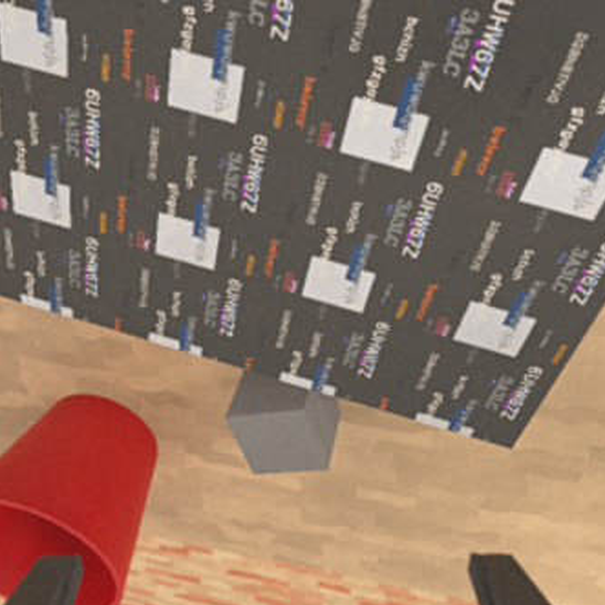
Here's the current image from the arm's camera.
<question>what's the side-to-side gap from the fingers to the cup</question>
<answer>0.087 m to the left</answer>
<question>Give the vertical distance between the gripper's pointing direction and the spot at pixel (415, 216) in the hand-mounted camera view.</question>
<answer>0.030 m up</answer>
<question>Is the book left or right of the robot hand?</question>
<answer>right</answer>
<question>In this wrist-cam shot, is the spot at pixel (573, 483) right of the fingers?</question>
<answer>yes</answer>
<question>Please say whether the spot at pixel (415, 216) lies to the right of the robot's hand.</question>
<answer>yes</answer>
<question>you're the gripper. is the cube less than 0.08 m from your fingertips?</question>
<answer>no</answer>
